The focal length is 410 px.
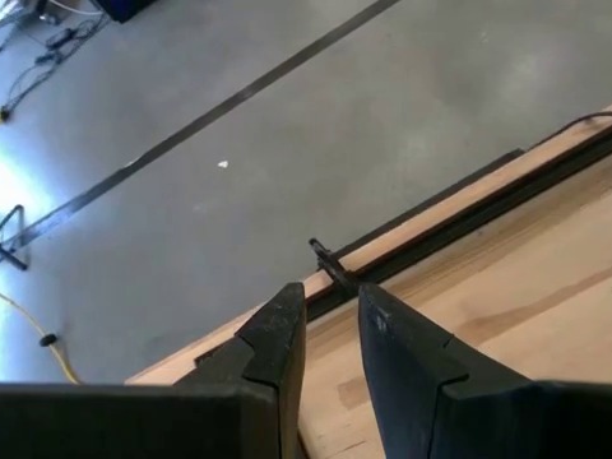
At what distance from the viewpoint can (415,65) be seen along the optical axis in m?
1.61

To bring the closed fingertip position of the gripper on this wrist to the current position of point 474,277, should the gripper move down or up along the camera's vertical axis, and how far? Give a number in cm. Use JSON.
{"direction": "down", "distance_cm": 2.6}

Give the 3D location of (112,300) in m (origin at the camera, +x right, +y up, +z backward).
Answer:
(-0.799, -0.293, -1.679)

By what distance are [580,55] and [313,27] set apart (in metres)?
1.08

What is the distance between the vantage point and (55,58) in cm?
262.0

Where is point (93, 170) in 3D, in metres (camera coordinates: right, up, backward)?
(-1.070, 0.298, -2.049)

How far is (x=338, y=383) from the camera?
1.337ft

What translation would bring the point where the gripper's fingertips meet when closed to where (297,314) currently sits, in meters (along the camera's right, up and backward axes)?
(-0.010, 0.003, 0.025)

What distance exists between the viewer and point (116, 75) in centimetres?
230.3

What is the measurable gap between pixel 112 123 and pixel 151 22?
71.4 cm

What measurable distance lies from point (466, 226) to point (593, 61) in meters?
1.35

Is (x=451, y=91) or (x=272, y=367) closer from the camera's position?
(x=272, y=367)

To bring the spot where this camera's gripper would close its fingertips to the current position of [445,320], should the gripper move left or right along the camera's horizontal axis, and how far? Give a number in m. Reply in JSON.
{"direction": "right", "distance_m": 0.125}

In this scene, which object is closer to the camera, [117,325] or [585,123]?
[585,123]

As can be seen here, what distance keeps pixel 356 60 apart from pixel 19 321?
1877mm

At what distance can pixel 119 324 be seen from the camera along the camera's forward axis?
1616mm

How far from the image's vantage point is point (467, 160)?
1.39m

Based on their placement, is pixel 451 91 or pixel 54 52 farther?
pixel 54 52

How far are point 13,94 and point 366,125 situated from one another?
2.42m

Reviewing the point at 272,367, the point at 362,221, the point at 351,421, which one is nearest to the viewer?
the point at 272,367

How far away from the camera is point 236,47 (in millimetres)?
2036

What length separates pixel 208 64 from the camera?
206.2 centimetres

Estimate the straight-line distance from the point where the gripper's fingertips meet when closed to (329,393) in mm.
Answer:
329

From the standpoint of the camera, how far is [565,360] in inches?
13.87

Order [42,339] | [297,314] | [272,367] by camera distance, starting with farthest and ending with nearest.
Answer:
[42,339], [297,314], [272,367]

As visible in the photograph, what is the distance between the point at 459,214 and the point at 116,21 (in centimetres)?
277.7

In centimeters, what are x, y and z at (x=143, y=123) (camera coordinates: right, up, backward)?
(-81.9, 53.5, -205.7)
